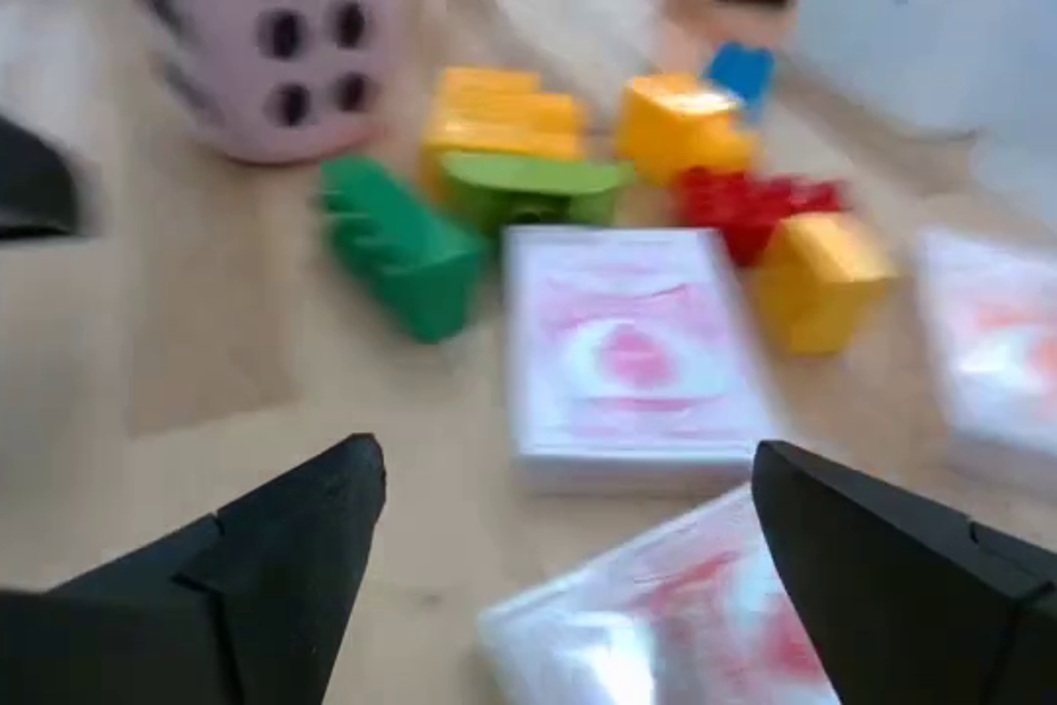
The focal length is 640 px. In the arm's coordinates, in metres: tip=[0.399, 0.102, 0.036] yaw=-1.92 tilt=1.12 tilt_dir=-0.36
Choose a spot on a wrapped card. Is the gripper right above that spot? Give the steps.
Wrapped card: pixel (695, 617)
Spot straight below the gripper: (549, 593)
Gap right in the image ≈ 0.028 m
Gap up in the image ≈ -0.011 m
Image right, in the arm's axes = (cos(yaw), sin(yaw)) = (cos(-1.92), sin(-1.92)) = (-0.342, -0.940)
Image up, in the arm's axes = (-sin(yaw), cos(yaw)) = (0.940, -0.342)
Move = gap right × image right + gap up × image up = 0.028 × (-0.342, -0.940) + (-0.011) × (0.940, -0.342) = (-0.020, -0.023) m
New position = tip + move = (0.399, 0.102) + (-0.020, -0.023) = (0.379, 0.079) m
Length of the move = √((-0.020)² + (-0.023)²) = 0.030 m
Lined up (within 0.02 m)? 0.030 ≥ 0.02, so no
